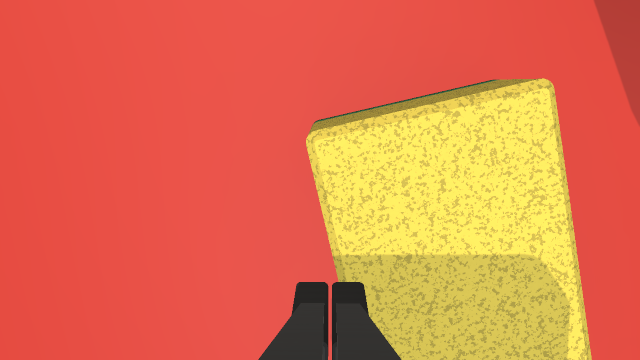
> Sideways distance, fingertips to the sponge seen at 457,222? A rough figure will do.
Right by 3 cm
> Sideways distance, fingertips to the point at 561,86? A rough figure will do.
Right by 7 cm
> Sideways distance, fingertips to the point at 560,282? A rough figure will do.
Right by 5 cm
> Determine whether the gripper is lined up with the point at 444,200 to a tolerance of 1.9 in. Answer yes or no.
Yes
